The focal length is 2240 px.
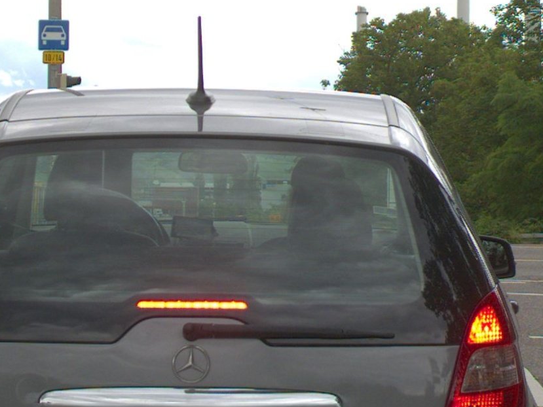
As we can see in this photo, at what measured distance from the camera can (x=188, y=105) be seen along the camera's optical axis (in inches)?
225

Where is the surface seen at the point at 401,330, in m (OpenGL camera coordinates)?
(0.30, -0.29, -5.17)

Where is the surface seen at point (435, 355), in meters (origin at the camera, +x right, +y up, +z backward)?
(0.38, -0.35, -5.22)

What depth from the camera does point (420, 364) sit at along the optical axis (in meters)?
5.24

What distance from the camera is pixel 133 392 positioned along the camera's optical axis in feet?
17.0

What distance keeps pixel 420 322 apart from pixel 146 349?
0.65 meters

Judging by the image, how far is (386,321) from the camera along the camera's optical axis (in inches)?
207

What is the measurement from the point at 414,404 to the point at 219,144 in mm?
748

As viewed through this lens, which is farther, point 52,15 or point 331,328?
point 52,15

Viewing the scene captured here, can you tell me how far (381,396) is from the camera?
5091mm

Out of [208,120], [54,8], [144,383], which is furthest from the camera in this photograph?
[54,8]

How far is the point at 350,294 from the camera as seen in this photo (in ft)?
16.8

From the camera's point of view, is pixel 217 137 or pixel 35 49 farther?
pixel 35 49

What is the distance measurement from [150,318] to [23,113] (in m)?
0.72

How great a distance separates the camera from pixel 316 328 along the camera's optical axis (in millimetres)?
5121

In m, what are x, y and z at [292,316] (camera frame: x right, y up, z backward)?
(0.05, -0.27, -5.51)

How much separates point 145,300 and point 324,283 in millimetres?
573

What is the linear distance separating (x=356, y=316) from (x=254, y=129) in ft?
2.10

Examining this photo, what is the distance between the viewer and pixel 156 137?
5364 millimetres

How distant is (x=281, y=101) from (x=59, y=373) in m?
1.35

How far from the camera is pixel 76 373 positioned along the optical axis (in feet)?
16.7

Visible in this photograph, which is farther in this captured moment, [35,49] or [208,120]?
[35,49]

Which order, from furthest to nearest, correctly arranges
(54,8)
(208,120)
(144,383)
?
(54,8), (208,120), (144,383)
